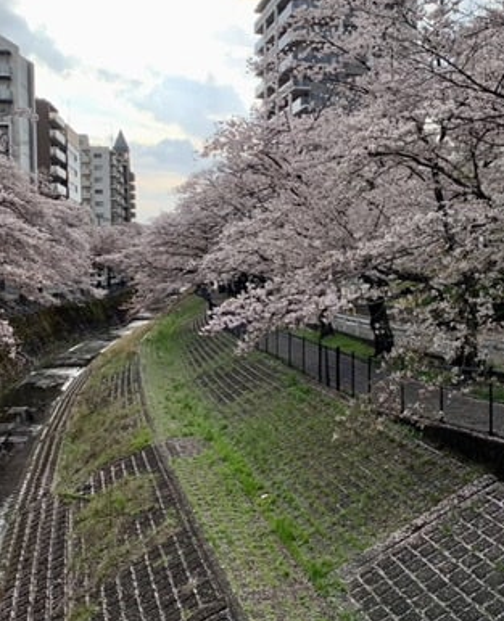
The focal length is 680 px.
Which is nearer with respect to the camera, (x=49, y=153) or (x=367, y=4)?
(x=367, y=4)

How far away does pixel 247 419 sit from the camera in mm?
17215

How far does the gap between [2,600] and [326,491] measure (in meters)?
5.61

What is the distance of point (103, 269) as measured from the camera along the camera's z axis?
242 ft

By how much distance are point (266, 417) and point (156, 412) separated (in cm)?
411

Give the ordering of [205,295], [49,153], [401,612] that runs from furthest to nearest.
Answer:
[49,153]
[205,295]
[401,612]

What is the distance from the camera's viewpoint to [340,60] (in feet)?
50.5

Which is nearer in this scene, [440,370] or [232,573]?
[232,573]

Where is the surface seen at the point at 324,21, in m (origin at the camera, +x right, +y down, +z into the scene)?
(1.75, -6.93, 16.14)

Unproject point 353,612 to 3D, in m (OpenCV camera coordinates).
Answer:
(1.25, 3.71, 8.22)

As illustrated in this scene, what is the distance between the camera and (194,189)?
1290 inches

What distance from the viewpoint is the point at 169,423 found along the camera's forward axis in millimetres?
18183

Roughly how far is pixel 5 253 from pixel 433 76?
18.1 m

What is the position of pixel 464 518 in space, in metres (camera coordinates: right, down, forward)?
(2.89, 2.84, 8.98)

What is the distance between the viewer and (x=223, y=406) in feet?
63.4

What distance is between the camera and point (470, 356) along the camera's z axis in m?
13.8

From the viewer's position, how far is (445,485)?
9.99 m

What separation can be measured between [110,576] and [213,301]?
32.3 m

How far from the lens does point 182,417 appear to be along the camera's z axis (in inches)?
743

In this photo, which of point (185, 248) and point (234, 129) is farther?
point (185, 248)

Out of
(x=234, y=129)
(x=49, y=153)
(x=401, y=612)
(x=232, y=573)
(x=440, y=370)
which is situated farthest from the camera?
(x=49, y=153)

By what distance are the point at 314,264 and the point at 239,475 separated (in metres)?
4.52

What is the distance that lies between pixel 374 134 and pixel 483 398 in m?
5.53
